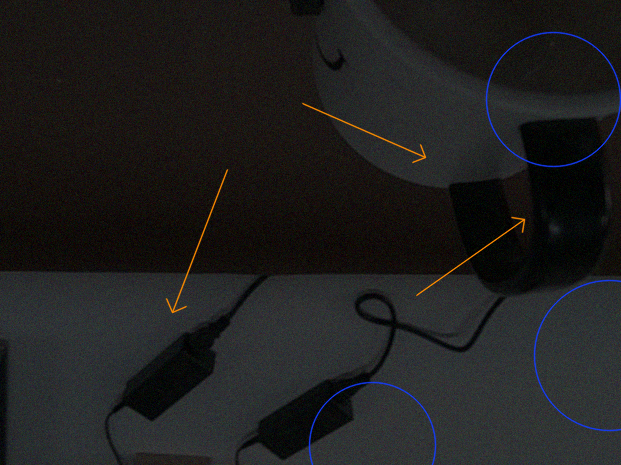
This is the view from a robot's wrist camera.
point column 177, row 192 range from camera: 55.4 cm.
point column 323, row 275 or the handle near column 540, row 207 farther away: Point column 323, row 275.
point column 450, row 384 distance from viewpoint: 69.8 cm.
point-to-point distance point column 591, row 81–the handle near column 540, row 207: 6.8 cm.
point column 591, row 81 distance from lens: 17.6 cm.
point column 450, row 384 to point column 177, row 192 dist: 37.3 cm.
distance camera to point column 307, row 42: 48.6 cm.
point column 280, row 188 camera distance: 55.4 cm.
